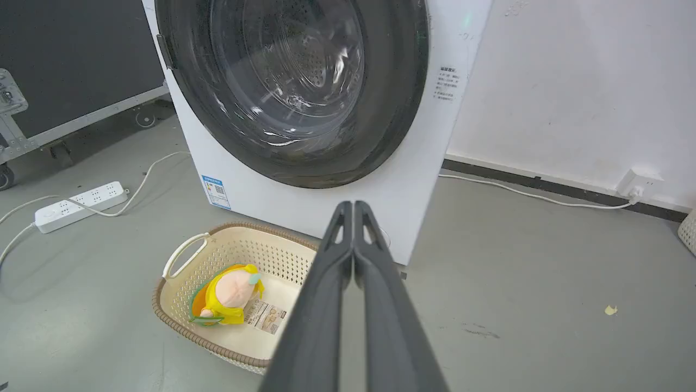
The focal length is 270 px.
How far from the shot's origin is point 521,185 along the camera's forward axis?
983 mm

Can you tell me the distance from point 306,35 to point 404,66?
212 millimetres

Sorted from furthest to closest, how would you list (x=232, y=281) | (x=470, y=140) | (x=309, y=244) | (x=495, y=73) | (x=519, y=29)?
1. (x=470, y=140)
2. (x=495, y=73)
3. (x=519, y=29)
4. (x=309, y=244)
5. (x=232, y=281)

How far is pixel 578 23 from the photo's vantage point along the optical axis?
2.213 ft

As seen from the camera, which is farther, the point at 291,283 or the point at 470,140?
the point at 470,140

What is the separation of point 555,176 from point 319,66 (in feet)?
2.994

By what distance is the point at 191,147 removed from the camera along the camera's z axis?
26.39 inches

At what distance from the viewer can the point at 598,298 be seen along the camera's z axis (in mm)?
640

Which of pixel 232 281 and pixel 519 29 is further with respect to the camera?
pixel 519 29

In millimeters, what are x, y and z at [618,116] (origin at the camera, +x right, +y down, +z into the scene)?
(804, -228, 760)

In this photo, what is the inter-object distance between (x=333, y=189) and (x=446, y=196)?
0.508m

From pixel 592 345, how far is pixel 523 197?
1.682 feet

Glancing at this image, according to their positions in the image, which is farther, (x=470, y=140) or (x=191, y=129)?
(x=470, y=140)

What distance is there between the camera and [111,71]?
97.2cm

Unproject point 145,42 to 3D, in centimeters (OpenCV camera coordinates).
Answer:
(-82.5, -61.6, 105.5)

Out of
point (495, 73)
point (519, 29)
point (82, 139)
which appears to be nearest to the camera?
point (519, 29)

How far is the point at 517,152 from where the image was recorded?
3.049 feet

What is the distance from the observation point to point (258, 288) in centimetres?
53.0

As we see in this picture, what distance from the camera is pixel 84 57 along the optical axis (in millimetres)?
880

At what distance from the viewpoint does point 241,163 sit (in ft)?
2.105

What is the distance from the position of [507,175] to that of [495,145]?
13.3 cm

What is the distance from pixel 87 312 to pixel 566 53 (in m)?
1.365

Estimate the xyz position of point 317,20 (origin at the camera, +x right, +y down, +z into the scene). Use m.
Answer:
(-0.049, -0.286, 0.439)
